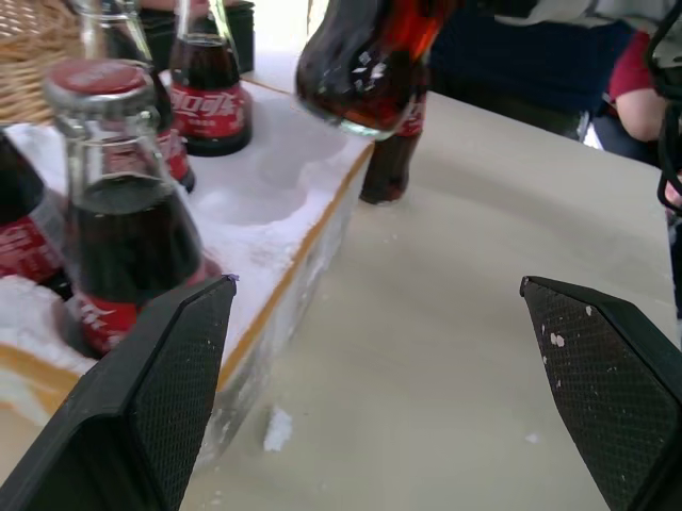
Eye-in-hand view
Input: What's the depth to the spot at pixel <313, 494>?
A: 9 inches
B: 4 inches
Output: A
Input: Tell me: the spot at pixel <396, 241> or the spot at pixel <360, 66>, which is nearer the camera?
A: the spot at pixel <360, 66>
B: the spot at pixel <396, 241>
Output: A
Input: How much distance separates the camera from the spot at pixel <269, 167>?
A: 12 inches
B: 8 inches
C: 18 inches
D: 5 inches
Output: A
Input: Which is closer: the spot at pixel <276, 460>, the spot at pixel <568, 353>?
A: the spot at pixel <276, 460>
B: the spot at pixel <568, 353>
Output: B
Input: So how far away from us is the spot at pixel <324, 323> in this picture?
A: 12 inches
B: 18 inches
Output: A
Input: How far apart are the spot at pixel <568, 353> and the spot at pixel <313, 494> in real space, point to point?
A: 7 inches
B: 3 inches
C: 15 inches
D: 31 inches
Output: A
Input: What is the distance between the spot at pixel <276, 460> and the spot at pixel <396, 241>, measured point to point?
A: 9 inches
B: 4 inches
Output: A
